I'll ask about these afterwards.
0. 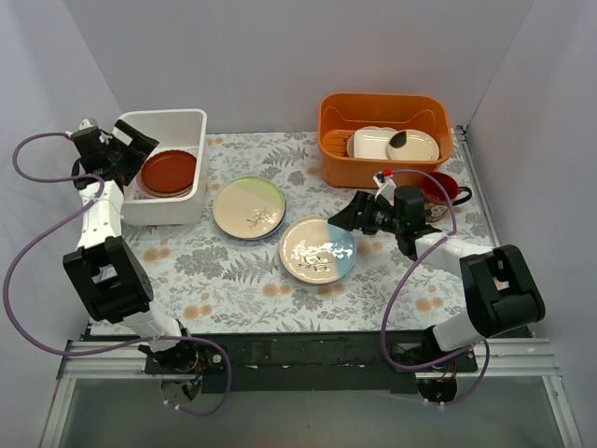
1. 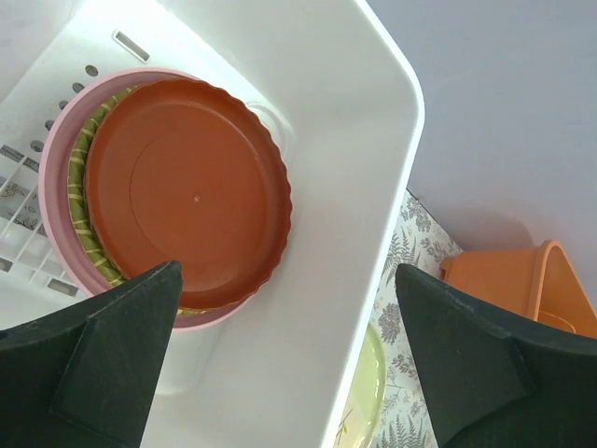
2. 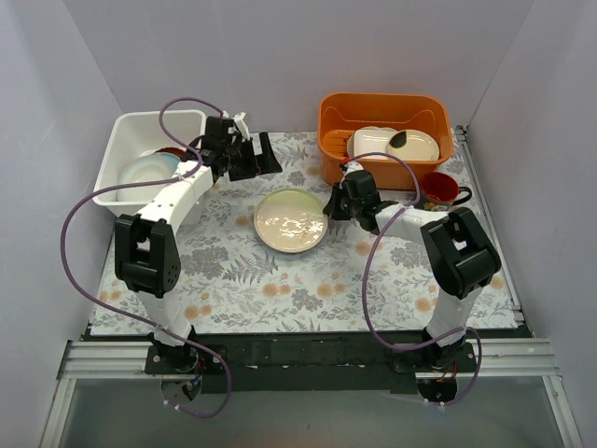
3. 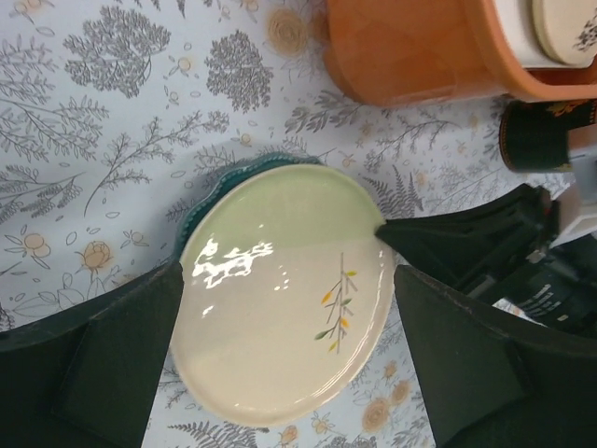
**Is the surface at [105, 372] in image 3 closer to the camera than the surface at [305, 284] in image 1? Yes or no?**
yes

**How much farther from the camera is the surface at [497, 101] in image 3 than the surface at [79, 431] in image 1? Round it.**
15 in

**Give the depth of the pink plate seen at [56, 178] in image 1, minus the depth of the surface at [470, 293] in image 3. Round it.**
-3 in

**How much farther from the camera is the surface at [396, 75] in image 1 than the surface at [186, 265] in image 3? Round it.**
3 in

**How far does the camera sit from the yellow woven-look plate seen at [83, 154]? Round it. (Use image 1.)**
9 in

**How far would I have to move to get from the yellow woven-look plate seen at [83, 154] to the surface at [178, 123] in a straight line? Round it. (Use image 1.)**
3 in

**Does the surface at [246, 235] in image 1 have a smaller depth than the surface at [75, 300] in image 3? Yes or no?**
no

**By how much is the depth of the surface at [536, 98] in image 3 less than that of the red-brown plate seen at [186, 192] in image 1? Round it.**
2 in

